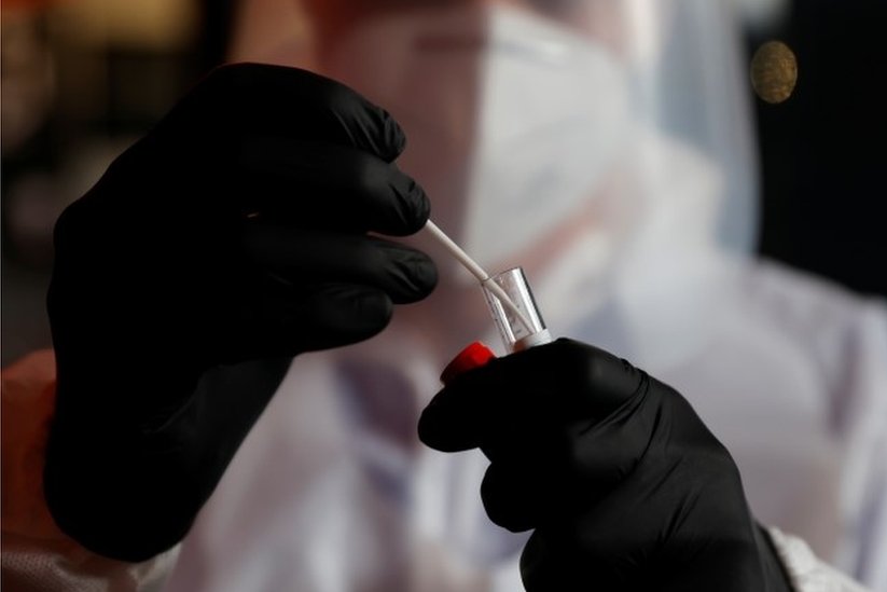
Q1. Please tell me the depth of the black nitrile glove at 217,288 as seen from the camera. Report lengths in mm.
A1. Approx. 608 mm

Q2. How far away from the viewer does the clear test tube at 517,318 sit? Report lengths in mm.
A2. Approx. 624 mm

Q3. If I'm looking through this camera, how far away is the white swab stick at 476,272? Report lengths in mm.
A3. Approx. 614 mm

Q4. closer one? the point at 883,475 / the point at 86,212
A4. The point at 86,212

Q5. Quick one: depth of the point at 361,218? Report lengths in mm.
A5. Approx. 608 mm

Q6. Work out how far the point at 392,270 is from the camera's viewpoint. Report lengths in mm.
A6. Approx. 622 mm

